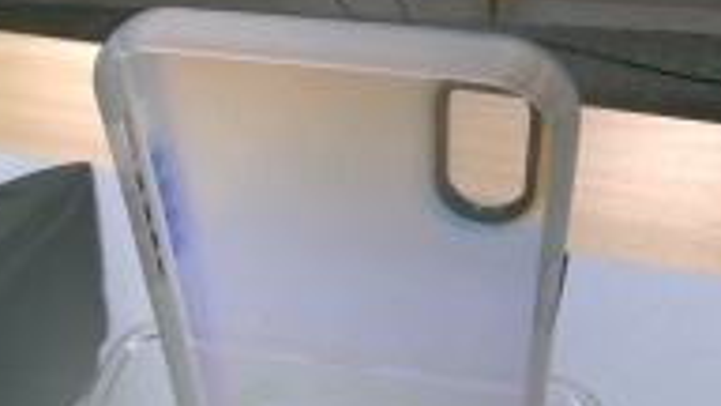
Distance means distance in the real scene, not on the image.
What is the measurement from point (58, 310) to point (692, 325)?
0.703 feet

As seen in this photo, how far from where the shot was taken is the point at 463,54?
11.3 cm

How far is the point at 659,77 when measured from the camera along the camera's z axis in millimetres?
1428

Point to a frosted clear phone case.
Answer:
[351, 306]

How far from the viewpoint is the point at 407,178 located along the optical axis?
129 millimetres

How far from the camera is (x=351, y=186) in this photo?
0.433 ft

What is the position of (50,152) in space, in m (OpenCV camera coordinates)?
(-0.137, -0.023, 0.363)

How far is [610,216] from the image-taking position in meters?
0.312

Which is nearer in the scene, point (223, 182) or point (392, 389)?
point (223, 182)

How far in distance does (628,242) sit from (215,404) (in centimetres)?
18.1

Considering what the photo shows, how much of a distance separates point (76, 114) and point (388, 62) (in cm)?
29.8

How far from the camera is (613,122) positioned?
1.146ft

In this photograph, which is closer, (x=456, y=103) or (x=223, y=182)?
(x=456, y=103)

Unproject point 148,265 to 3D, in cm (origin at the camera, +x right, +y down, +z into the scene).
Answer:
(-4.0, 1.1, 15.5)

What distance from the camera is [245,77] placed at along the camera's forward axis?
0.121 m

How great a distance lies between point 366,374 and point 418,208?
0.158 feet

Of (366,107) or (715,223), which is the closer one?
(366,107)

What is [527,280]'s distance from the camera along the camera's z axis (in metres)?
0.139
